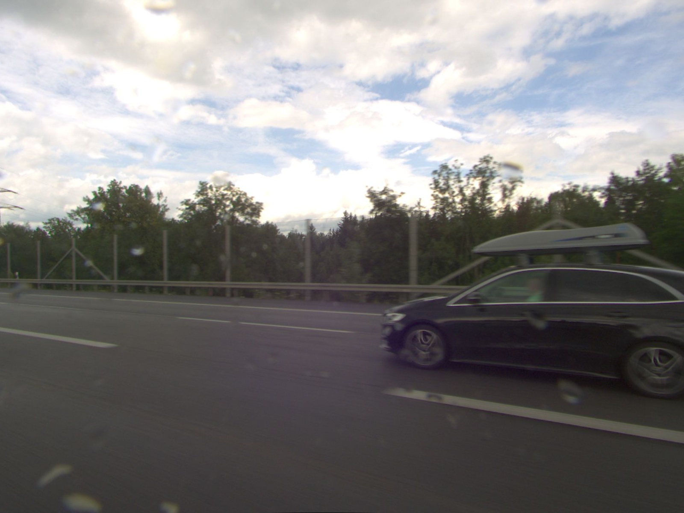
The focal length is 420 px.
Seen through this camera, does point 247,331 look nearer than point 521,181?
Yes

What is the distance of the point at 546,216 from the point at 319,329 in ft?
191

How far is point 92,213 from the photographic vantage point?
67914 mm

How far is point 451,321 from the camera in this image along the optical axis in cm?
605

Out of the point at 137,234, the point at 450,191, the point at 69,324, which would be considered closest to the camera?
the point at 69,324

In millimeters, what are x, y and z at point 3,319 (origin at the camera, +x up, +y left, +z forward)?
(-1822, 10162, 12075)

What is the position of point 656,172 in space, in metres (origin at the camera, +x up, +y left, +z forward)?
(9.73, -37.80, 52.60)

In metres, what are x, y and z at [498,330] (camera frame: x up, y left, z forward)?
(-0.94, -2.07, 5.67)

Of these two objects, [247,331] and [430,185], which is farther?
[430,185]

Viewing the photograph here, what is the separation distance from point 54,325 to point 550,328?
1167 centimetres

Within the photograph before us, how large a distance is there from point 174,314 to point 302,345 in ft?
24.1

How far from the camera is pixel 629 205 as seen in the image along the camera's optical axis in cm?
4625

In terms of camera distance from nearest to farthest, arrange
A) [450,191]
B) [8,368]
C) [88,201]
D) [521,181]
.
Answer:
[8,368] → [521,181] → [450,191] → [88,201]

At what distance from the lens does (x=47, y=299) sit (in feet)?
69.0

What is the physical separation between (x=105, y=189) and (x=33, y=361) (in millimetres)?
71992

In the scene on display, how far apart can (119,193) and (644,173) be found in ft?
247

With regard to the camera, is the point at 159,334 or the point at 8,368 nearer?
the point at 8,368

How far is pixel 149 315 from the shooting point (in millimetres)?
13385

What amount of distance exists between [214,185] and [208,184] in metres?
1.96

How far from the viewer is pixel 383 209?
45.9 meters

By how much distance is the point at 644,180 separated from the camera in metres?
54.5

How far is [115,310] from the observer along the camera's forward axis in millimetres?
14978

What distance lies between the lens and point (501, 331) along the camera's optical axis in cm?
567
